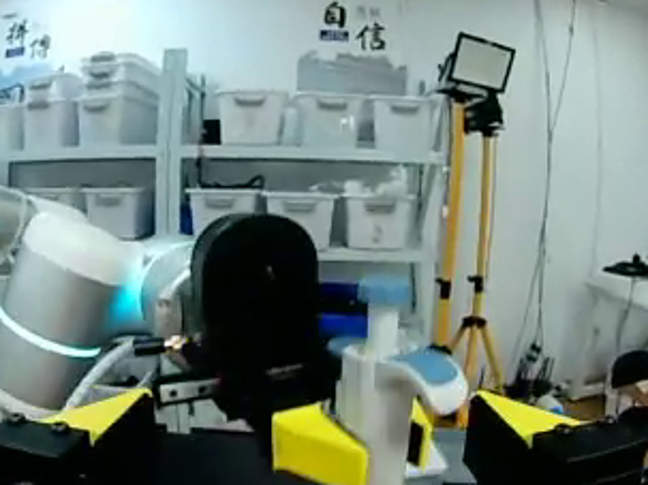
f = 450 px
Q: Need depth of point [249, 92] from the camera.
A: 175.1 cm
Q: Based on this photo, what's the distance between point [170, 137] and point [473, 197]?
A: 160.8 cm
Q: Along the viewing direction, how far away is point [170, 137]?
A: 178.8 cm
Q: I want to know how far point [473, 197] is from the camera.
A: 240.0 cm
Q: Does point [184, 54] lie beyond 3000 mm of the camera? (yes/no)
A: No
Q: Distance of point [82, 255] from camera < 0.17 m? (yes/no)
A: No
